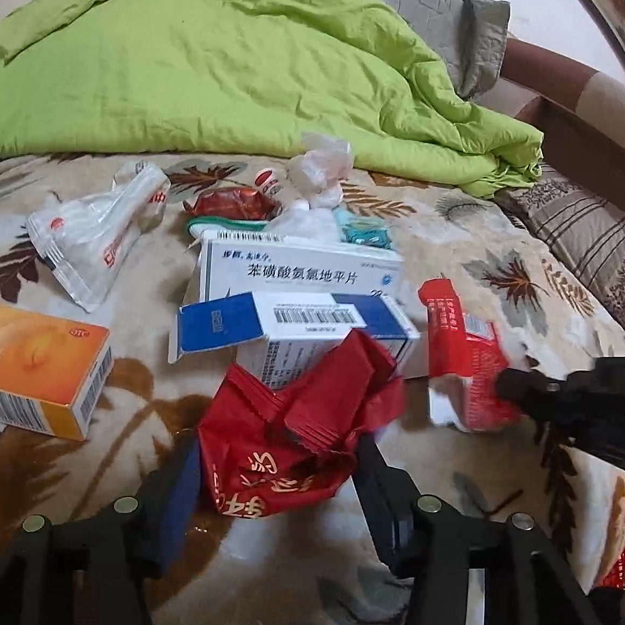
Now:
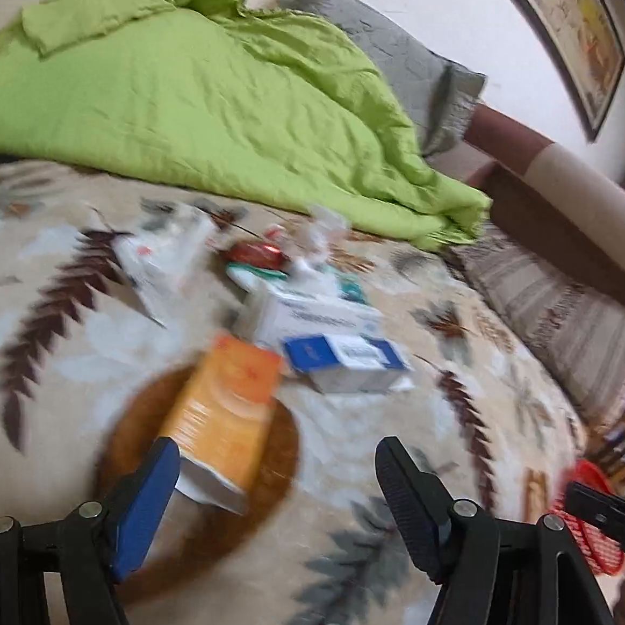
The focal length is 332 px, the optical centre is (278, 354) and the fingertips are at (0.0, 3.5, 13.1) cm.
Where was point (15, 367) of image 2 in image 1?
out of view
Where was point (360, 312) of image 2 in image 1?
[364, 257]
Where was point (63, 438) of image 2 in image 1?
out of view
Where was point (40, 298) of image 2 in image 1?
out of view
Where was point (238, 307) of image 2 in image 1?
[193, 272]
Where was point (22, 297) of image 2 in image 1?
out of view
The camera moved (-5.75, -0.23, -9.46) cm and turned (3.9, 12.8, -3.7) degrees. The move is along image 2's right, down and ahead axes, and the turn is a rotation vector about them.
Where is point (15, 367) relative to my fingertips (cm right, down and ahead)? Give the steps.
In image 1: out of view, so can't triangulate
Estimated depth ≈ 14.9 cm
Right of the camera ≈ -15.4 cm
Down from the camera ≈ 0.7 cm
Offset = (right, down, depth) - fingertips = (-15.4, 0.7, 14.9) - (0.0, 3.5, 13.1) = (-15.4, -2.8, 1.8) cm
If I closed now, would that point be between the fingertips? no
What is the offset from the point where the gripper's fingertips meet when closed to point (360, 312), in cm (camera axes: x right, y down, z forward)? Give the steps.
In image 1: (364, 257)
Lens distortion: small
Without the rotation = (364, 257) rotated by (-3.9, -12.8, 3.7) degrees = (292, 287)
Disparity in x = 292 - 360 = -68 px
Pixels from centre = 292 - 278 = 14 px
Depth = (focal length · move right - pixels from centre · move ahead) / disparity = (332 · (-5.75) - 14 · (-9.46)) / (-68) = (-1909 - (-132.44)) / (-68) = -1776.56 / (-68) = 26.1 cm
Right of the camera ≈ 6.6 cm
Down from the camera ≈ -3.4 cm
Offset = (right, down, depth) - fingertips = (6.6, -3.4, 26.1) - (0.0, 3.5, 13.1) = (6.6, -6.9, 13.0) cm
If I closed now, would that point be between the fingertips? no
